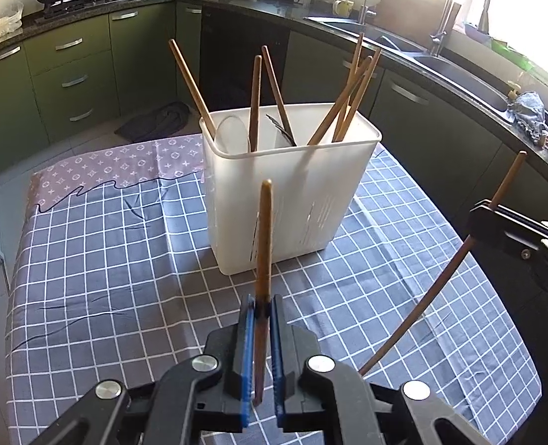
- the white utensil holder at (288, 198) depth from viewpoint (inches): 9.8
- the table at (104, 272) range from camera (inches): 11.4
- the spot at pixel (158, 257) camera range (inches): 12.3
